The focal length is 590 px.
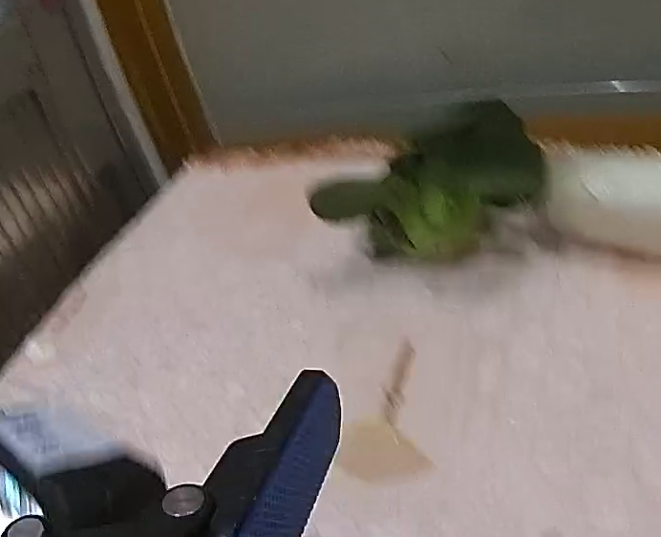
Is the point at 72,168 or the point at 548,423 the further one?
the point at 72,168

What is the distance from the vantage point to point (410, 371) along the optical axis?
14.65 inches

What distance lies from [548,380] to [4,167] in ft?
2.252

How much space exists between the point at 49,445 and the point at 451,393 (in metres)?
0.260

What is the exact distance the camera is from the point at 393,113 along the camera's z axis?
0.760 metres

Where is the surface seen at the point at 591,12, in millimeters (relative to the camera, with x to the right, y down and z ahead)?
(272, -281, 550)

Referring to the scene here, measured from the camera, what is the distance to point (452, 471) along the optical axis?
303 mm

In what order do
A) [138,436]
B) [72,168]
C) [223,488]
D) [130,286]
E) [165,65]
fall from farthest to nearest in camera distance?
[165,65], [72,168], [130,286], [138,436], [223,488]

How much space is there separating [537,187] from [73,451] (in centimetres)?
35.0

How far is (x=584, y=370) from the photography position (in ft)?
1.047

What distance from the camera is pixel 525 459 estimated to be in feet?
0.955

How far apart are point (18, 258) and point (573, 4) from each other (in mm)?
746

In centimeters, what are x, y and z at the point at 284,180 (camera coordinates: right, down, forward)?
(-5.2, -9.5, 64.1)

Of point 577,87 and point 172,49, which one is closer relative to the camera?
point 577,87

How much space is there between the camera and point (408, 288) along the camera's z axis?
1.424 feet

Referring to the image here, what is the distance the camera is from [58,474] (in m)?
0.119

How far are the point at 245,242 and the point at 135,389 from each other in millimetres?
183

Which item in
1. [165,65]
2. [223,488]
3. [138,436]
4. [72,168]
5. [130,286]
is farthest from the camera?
[165,65]

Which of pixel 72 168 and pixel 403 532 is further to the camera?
pixel 72 168

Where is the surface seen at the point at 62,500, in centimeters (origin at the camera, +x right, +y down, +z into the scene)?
(-6.3, 5.0, 11.5)

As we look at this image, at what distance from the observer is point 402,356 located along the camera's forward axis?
1.261 ft

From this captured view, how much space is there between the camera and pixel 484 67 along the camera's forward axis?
0.656 meters

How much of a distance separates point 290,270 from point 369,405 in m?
0.175
